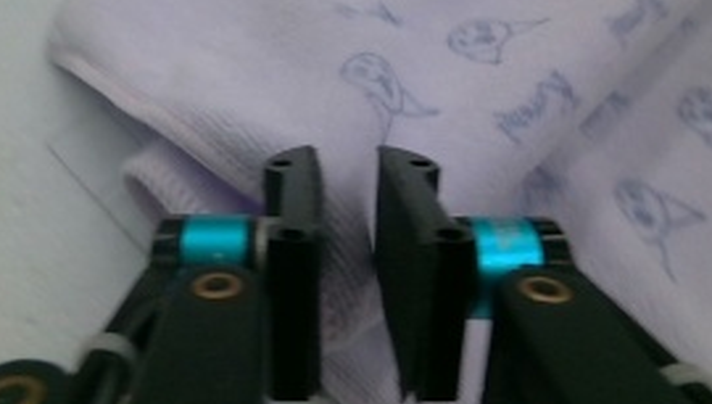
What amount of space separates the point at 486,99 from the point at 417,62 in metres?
0.025

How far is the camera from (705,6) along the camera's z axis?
9.12 inches

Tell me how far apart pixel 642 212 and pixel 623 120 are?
0.034 meters

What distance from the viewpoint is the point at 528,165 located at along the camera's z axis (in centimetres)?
15.1

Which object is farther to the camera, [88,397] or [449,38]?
[449,38]

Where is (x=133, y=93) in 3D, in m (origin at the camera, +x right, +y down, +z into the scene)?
(-0.059, -0.029, 0.144)

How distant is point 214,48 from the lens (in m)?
0.164

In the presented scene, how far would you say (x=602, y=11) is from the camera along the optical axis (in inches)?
7.31

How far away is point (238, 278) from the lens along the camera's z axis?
0.229ft

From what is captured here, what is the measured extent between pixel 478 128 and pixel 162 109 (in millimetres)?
79

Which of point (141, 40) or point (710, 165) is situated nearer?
point (141, 40)

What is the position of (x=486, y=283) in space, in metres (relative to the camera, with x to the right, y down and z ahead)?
(0.018, 0.011, 0.082)

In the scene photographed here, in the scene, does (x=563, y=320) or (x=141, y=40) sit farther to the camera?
(x=141, y=40)

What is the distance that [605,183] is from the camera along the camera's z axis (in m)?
0.176

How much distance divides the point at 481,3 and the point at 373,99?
0.065 meters

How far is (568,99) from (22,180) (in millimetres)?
153

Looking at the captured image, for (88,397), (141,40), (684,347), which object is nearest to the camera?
(88,397)

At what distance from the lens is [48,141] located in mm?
153

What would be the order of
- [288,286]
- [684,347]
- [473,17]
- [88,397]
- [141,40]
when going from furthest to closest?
[473,17]
[141,40]
[684,347]
[288,286]
[88,397]

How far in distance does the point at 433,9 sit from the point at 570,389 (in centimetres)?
15.3

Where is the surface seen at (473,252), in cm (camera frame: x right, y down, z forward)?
(1.5, 0.7, 8.0)

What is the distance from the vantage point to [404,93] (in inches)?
6.38

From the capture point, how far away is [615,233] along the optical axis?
163 millimetres
